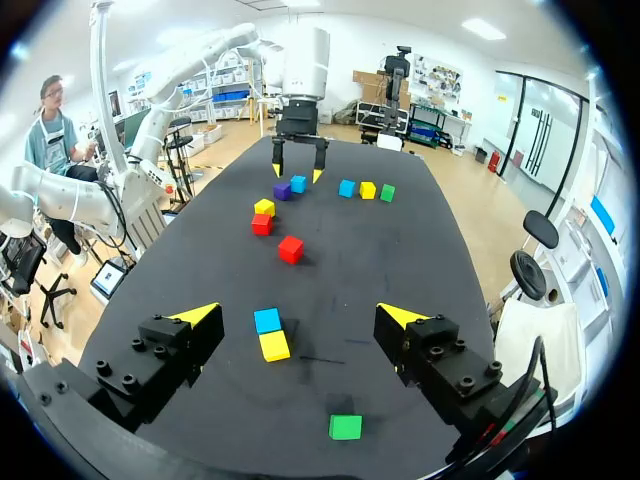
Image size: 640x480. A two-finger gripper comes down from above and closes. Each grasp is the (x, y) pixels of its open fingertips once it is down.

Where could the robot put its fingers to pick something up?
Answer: [[250, 226], [276, 229]]

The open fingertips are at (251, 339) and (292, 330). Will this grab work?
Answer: Yes

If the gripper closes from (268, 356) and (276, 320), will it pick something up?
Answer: No

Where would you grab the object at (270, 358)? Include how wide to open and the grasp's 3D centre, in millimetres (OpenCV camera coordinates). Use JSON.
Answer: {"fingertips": [[253, 342], [292, 333]], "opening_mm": 52, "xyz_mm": [-44, 136, 247]}

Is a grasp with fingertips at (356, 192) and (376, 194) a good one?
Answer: Yes

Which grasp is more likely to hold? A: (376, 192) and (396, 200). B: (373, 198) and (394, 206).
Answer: A

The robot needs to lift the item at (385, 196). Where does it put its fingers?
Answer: [[377, 192], [396, 199]]

